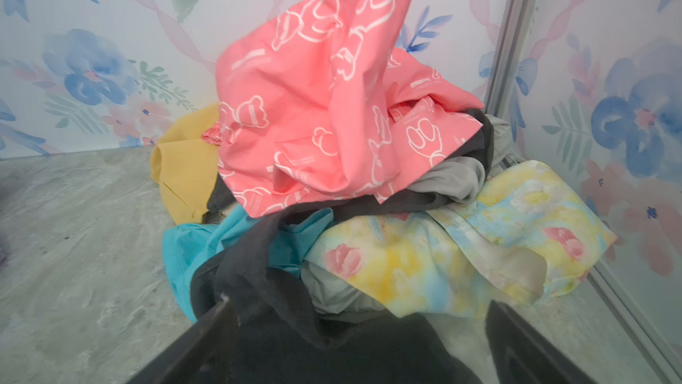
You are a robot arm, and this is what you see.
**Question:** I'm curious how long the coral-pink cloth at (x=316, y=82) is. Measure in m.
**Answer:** Roughly 0.256 m.

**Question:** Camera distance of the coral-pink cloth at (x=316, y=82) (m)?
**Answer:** Roughly 0.221 m.

